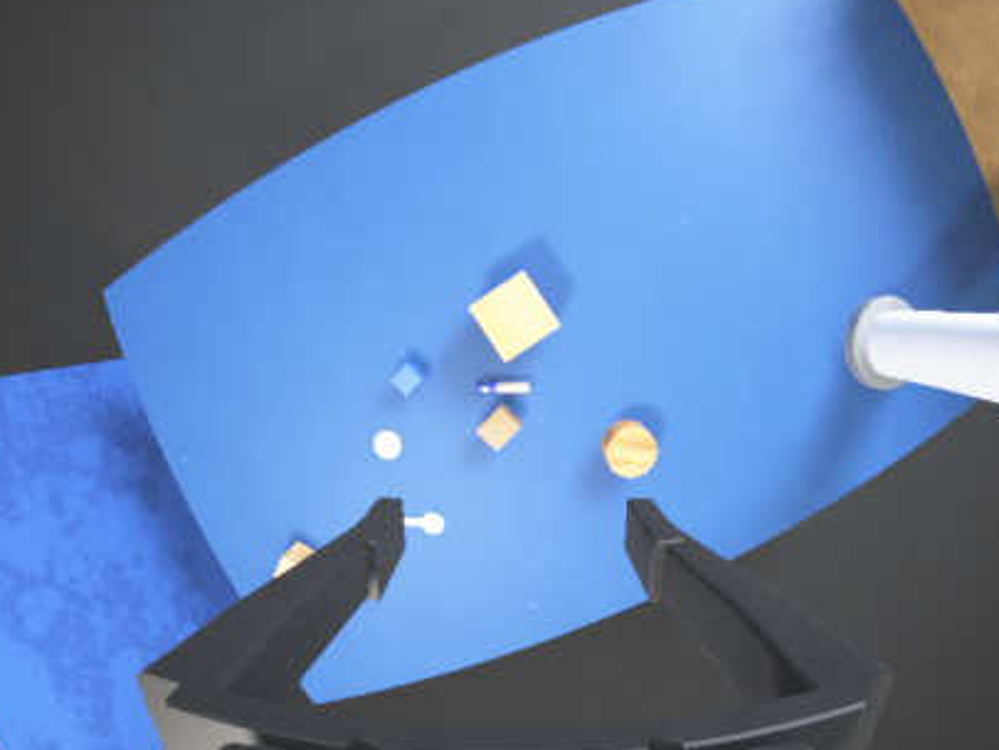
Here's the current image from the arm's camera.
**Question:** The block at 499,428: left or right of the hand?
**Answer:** Left.

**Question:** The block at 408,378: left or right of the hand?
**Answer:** Left.

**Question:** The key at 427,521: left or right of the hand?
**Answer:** Left.

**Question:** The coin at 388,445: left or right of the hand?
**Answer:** Left.

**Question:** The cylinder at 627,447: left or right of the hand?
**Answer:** Right.

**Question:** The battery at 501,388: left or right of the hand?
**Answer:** Left.

